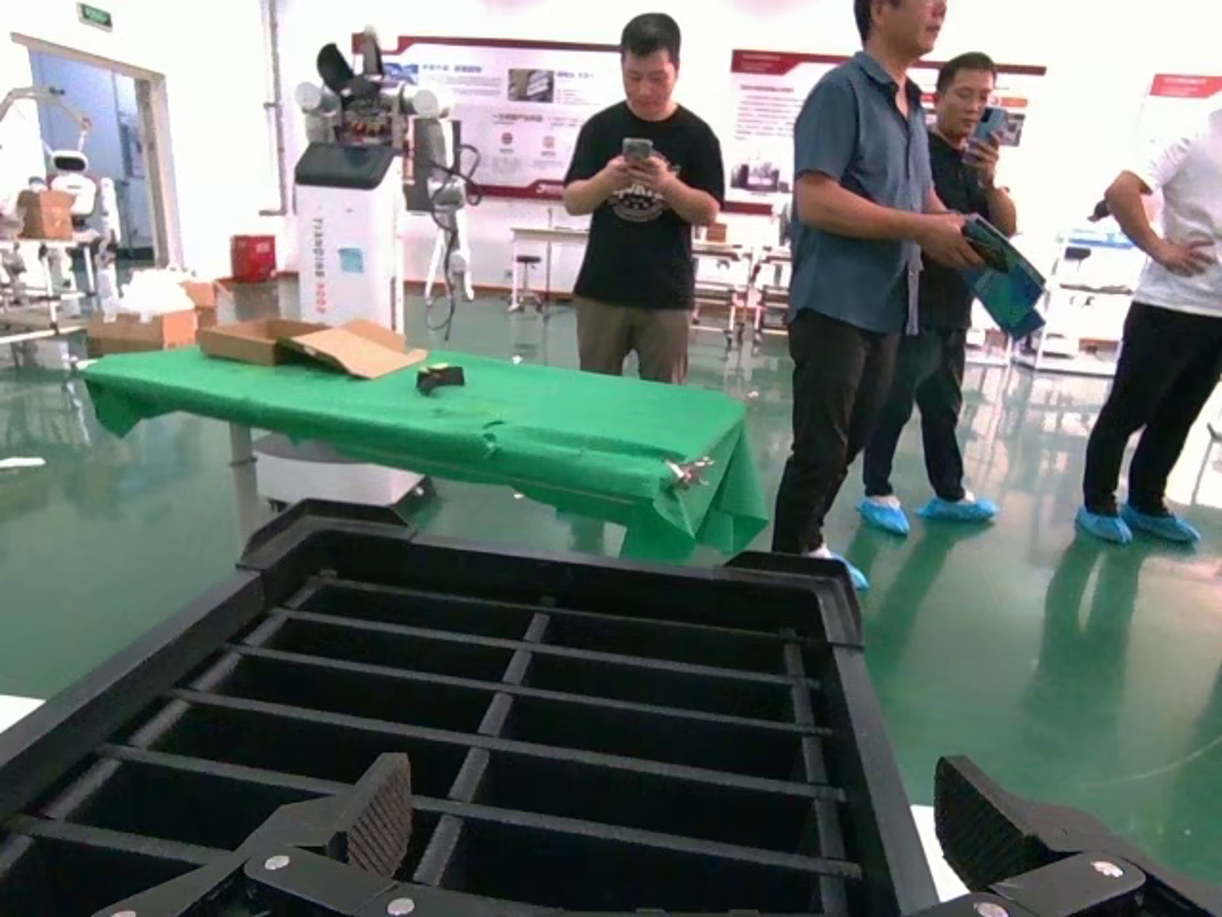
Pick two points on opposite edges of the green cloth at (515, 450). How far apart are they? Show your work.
Real size ~ 131.0 cm
Opposite edges: (90, 388), (759, 486)
Apparent size = sqrt((759 - 90)**2 + (486 - 388)**2) = 676 px
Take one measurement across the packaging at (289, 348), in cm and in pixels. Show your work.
Real size ~ 41.8 cm
Opposite edges: (201, 348), (407, 348)
Apparent size = 407 - 201 = 206 px
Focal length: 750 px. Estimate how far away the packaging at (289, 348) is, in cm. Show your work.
Depth = focal length * real size / apparent size = 750 * 41.8 / 206 = 152.2 cm
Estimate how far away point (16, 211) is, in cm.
388.5
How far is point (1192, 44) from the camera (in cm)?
551.9
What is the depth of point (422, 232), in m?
7.276
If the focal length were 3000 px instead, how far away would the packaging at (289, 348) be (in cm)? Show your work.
Depth = focal length * real size / apparent size = 3000 * 41.8 / 206 = 608.7 cm
